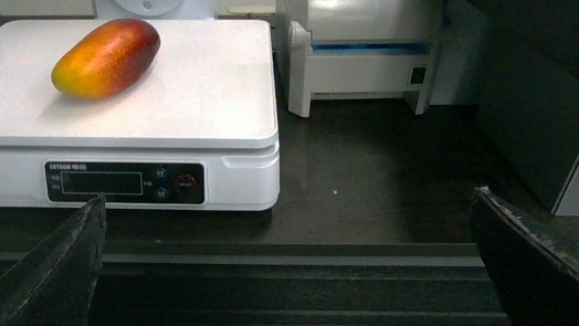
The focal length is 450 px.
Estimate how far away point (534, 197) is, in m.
0.422
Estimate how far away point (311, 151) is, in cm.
49.3
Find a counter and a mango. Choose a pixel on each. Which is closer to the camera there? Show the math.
Counter: pixel (378, 177), depth ≈ 45.4 cm
Mango: pixel (105, 59), depth ≈ 38.9 cm
Compare the depths: 38.9 < 45.4
Closer: mango
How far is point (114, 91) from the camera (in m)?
0.403
